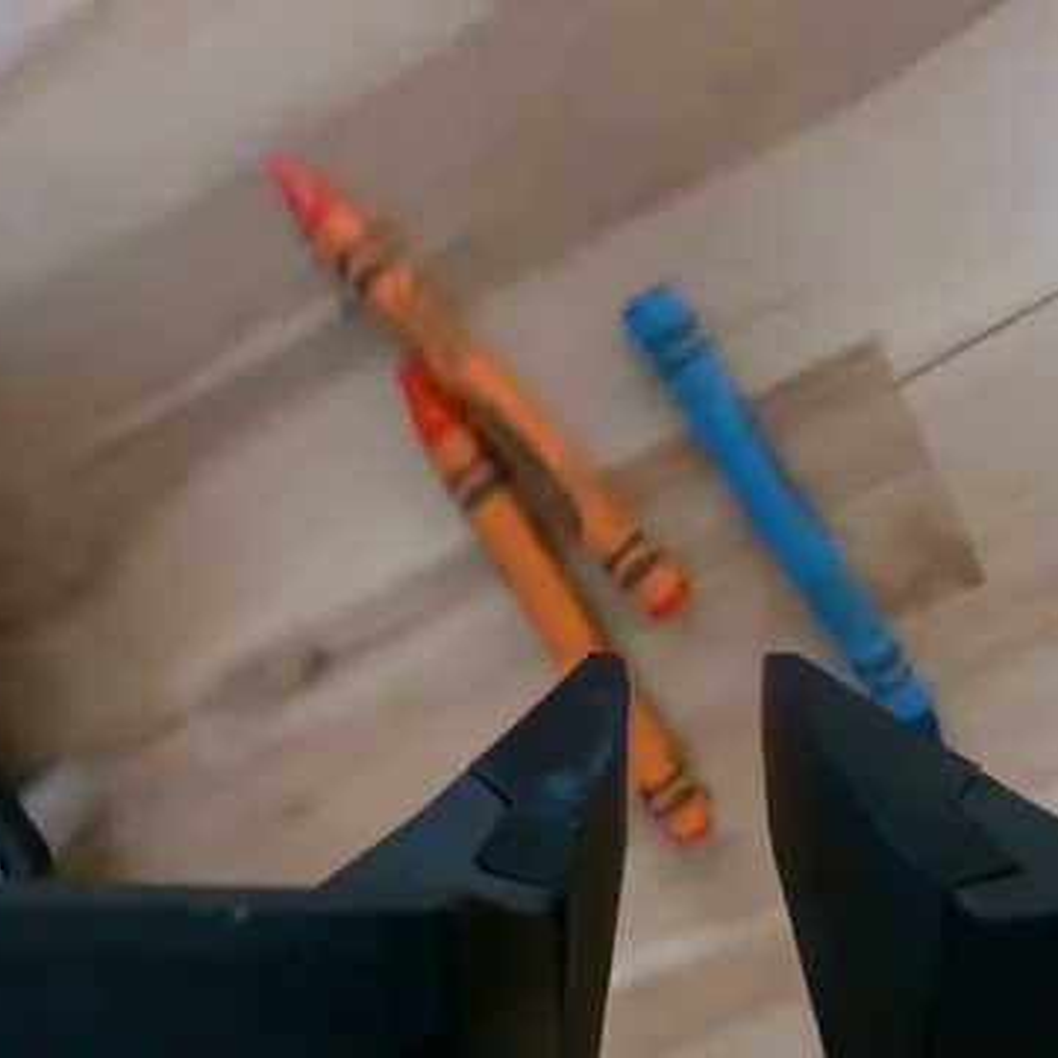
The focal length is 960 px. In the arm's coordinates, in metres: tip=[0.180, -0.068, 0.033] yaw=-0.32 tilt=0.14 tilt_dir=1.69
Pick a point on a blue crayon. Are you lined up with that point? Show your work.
Blue crayon: at (771, 501)
Going straight down, the gripper lands at: (697, 588)
Offset right in the picture ≈ 0.012 m
Offset up in the picture ≈ 0.015 m
Picture right, in the arm's axes = (cos(yaw), sin(yaw)) = (cos(-0.32), sin(-0.32)) = (0.949, -0.315)
Picture up, in the arm's axes = (-sin(yaw), cos(yaw)) = (0.315, 0.949)
Move = offset right · picture right + offset up · picture up = 0.012 · (0.949, -0.315) + 0.015 · (0.315, 0.949) = (0.016, 0.010) m
Goal = tip + move = (0.180, -0.068) + (0.016, 0.010) = (0.196, -0.058) m
Length of the move = √(0.016² + 0.010²) = 0.019 m
Lined up (within 0.02 m)? 0.019 < 0.02, so yes
